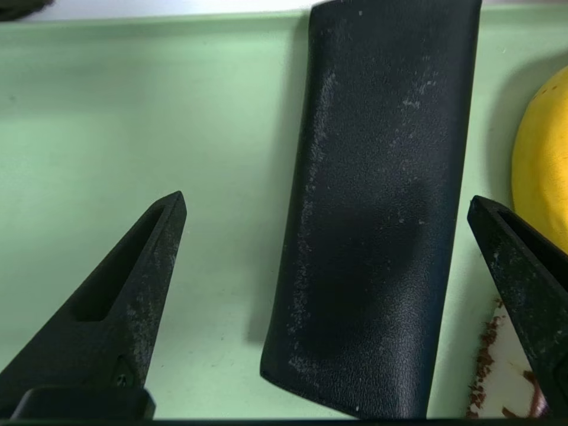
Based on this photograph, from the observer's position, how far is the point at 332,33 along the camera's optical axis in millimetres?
158

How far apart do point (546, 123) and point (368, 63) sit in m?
0.082

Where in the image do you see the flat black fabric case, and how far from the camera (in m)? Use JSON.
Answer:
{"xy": [373, 207], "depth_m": 0.149}

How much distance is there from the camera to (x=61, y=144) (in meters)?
0.188

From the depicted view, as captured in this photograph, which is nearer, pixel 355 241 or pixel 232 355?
pixel 355 241

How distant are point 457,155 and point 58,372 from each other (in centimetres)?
14.8

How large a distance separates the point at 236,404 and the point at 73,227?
0.382ft

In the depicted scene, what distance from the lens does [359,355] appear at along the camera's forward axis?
0.147 metres

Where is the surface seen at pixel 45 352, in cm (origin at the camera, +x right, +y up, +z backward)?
(-4.2, -2.5, -6.8)

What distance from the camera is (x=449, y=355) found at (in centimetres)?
18.3

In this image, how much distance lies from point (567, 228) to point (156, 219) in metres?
0.159

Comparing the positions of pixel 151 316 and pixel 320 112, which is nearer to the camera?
pixel 151 316

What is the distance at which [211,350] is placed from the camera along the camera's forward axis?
18.4 centimetres

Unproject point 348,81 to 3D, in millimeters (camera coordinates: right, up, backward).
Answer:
(27, 54, -155)

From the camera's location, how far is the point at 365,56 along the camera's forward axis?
0.156 metres

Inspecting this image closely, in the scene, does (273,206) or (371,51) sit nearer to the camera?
(371,51)

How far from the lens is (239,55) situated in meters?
0.189

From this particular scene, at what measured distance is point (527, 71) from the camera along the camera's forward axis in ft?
0.616
